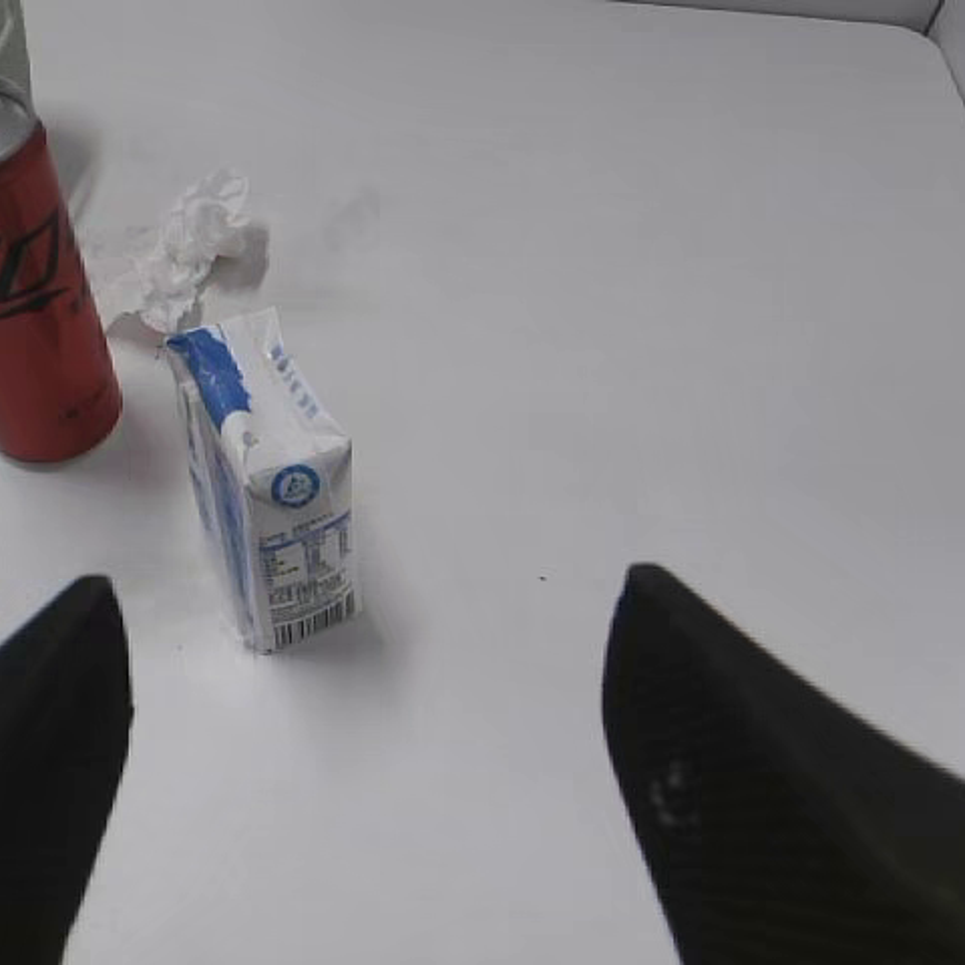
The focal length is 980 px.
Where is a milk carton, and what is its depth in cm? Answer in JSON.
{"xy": [270, 461], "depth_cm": 27.4}
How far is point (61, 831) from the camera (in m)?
0.10
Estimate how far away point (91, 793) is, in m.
0.11
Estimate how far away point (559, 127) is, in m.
0.56
